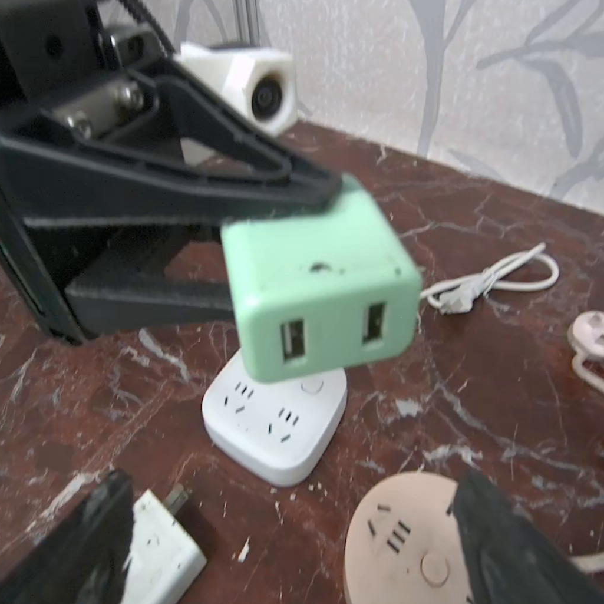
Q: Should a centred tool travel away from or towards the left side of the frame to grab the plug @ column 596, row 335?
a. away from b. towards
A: a
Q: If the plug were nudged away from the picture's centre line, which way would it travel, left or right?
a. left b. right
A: b
